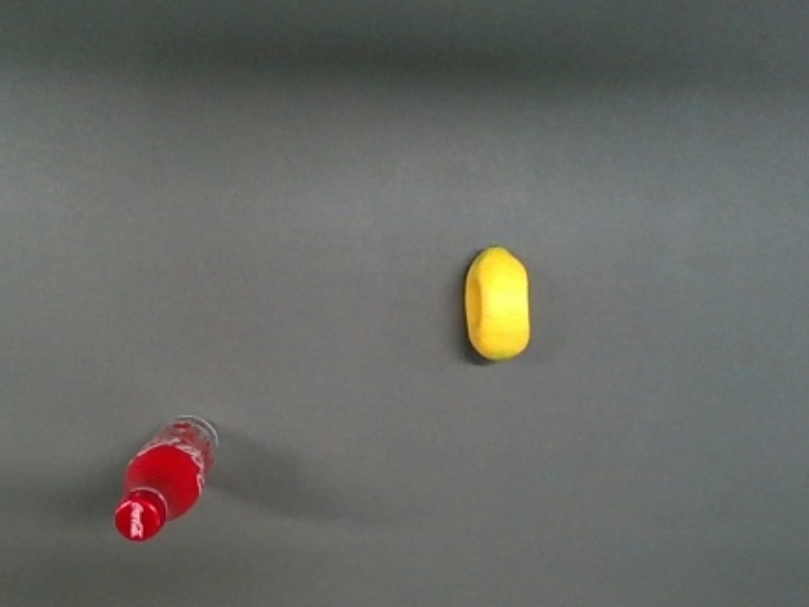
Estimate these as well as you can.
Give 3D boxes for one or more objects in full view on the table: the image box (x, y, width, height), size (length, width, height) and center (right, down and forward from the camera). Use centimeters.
red soda bottle: [115, 417, 103, 125]; [4.6, 3.8, 19.8]; [-15.6, 10.8, 47.0] cm
yellow plastic object: [465, 248, 65, 113]; [7.9, 4.1, 6.7]; [6.5, 0.2, 56.5] cm

